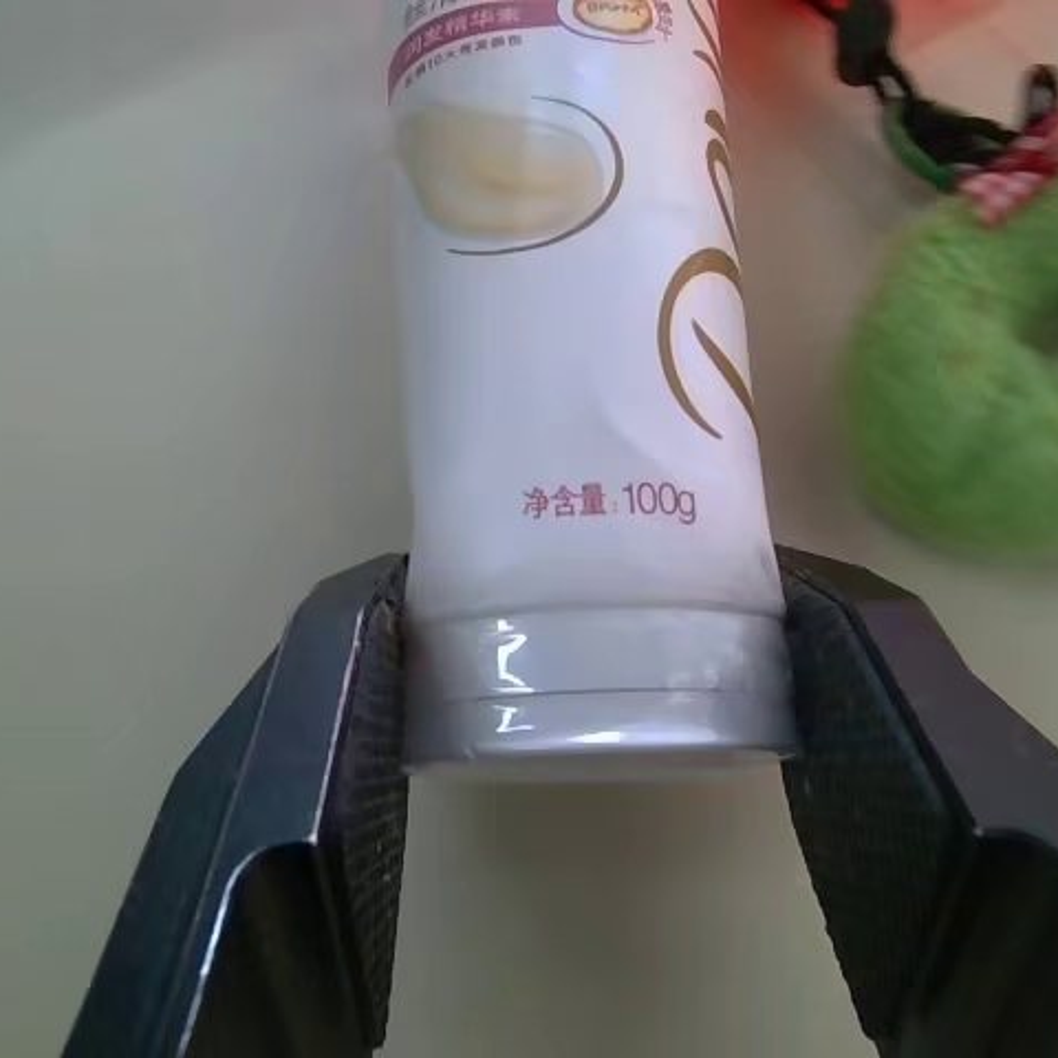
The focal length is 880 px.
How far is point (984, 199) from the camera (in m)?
0.12
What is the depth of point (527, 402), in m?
0.09
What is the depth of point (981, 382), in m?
0.11
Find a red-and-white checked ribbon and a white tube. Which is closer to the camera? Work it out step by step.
Red-and-white checked ribbon: pixel (1054, 144), depth ≈ 12.4 cm
White tube: pixel (594, 596), depth ≈ 7.8 cm
Comparison: 7.8 < 12.4
Closer: white tube
